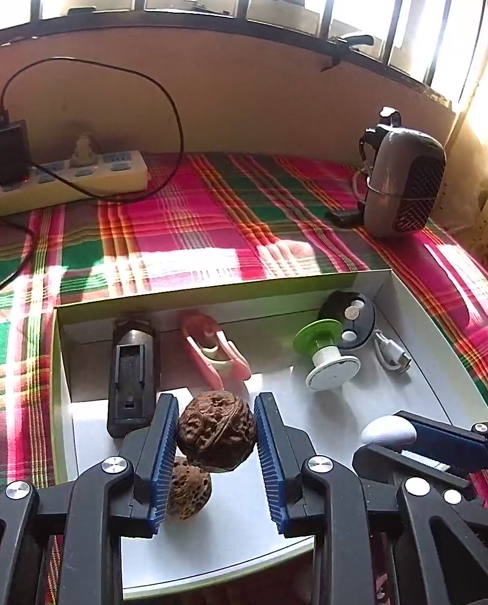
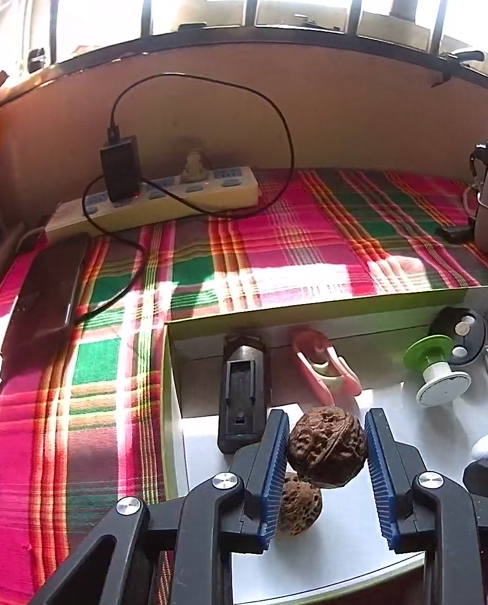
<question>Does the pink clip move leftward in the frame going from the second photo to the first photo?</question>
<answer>Yes</answer>
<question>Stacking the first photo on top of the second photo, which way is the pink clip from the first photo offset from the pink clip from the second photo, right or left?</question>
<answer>Left</answer>
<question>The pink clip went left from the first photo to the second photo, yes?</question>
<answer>No</answer>
